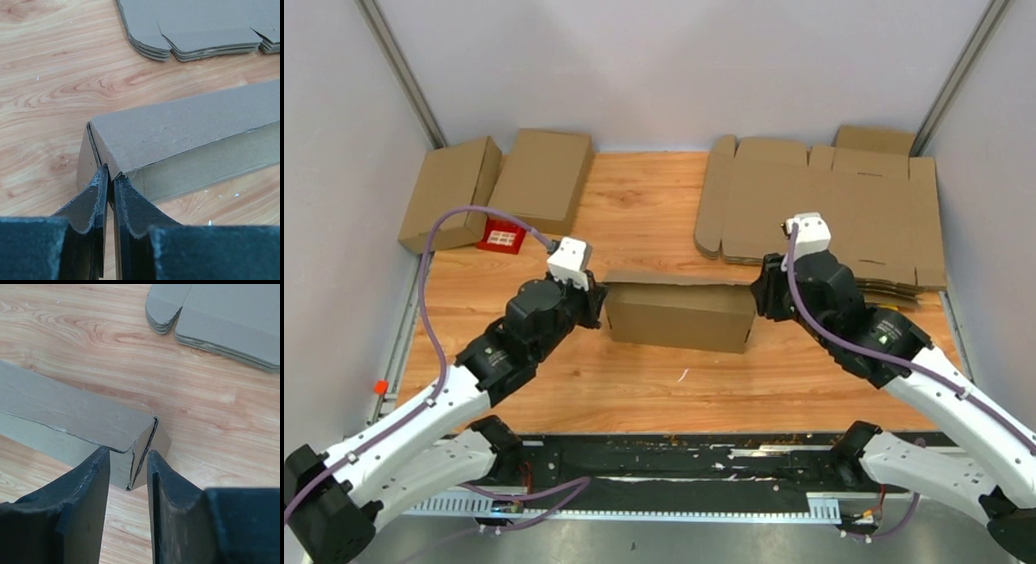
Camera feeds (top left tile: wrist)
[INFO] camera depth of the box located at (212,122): 16.1 centimeters
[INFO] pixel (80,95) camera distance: 36.9 centimeters
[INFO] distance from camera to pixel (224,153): 17.3 centimeters
